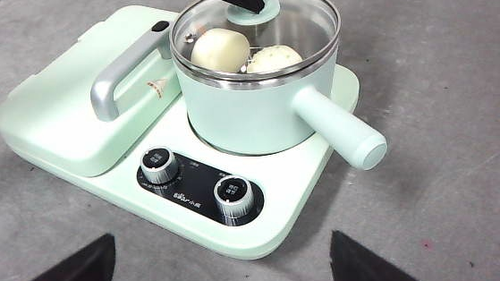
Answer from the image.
Do you know how far the fingertips are from the smooth cream bun at (219, 49)?
(A) 12.5 centimeters
(B) 30.9 centimeters
(C) 8.0 centimeters
(D) 19.7 centimeters
B
need to line the fingers up with the pleated bun at (274, 59), which way, left or right?
(A) right
(B) left
A
gripper pushed 20 centimeters where it points... still short of the pleated bun at (274, 59)?
(A) No
(B) Yes
B
